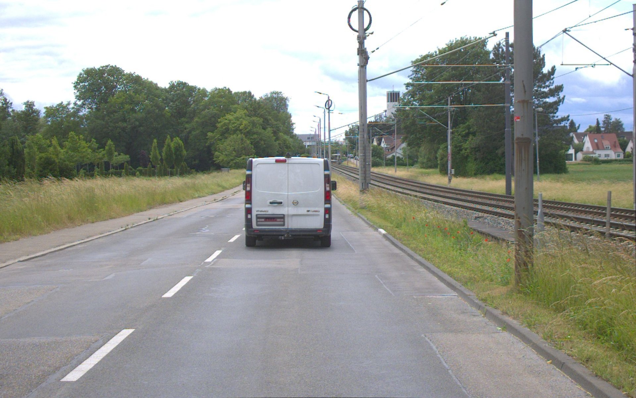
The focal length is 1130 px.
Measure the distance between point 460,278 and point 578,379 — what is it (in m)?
8.16

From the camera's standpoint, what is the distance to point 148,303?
548 inches

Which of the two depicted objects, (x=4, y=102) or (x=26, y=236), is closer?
(x=26, y=236)

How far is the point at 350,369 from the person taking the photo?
915cm

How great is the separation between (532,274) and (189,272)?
7.06 meters

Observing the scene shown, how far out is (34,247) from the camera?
2529cm

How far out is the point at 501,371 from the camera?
29.5ft

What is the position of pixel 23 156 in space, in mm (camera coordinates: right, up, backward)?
(-14301, 1871, -55496)

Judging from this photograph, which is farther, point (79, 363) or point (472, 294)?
point (472, 294)

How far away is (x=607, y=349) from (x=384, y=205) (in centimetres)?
2912

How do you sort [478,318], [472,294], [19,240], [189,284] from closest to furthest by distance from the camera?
[478,318], [472,294], [189,284], [19,240]

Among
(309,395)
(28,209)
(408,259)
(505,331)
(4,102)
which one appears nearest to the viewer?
(309,395)

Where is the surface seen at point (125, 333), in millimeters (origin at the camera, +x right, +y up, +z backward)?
(-1892, -1368, -11275)

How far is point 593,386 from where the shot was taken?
8074mm

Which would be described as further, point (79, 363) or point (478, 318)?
point (478, 318)

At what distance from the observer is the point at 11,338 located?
1134cm

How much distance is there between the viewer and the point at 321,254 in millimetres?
22384

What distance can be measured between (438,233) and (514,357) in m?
16.6

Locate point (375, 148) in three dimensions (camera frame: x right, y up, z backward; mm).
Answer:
(2449, 1902, -46505)

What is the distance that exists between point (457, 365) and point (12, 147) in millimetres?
39573

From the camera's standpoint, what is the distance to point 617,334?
9.30m

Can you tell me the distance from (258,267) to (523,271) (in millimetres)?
6708

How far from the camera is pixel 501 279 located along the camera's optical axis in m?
15.4
